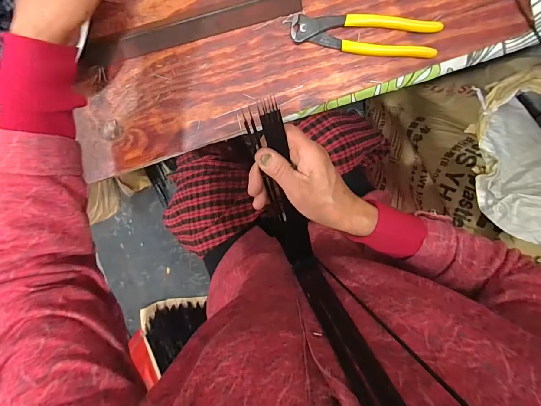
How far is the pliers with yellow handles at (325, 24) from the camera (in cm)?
36.5
